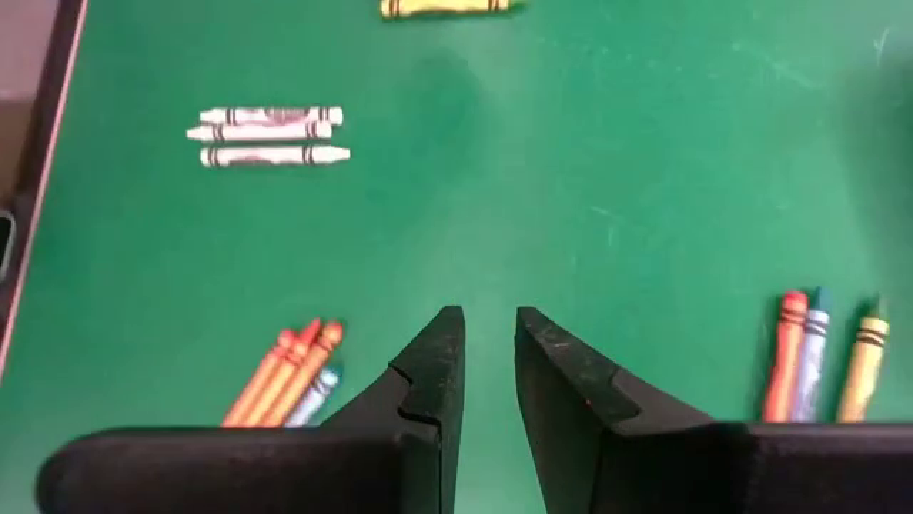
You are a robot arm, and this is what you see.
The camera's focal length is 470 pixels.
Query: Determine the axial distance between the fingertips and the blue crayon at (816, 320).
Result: around 0.087 m
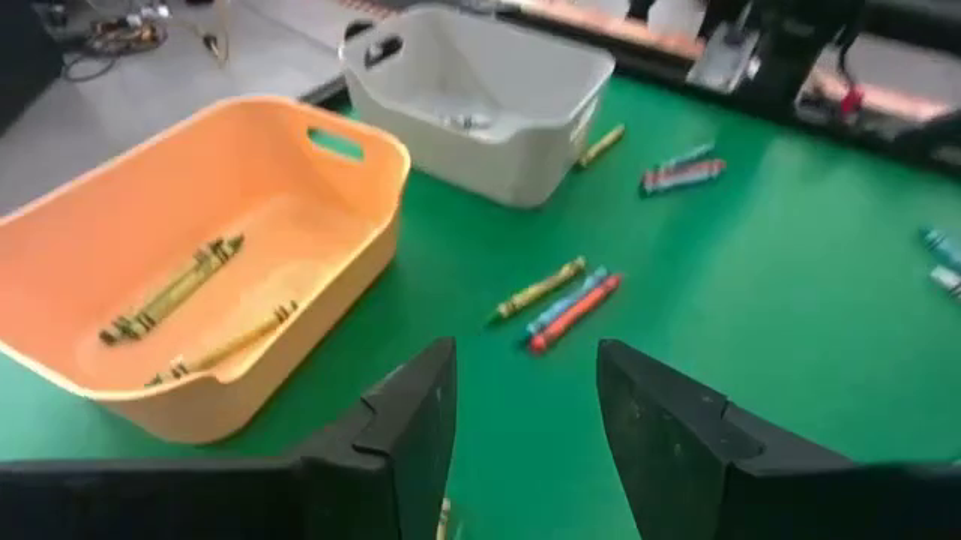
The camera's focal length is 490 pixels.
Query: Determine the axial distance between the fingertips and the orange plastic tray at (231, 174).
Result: around 0.240 m
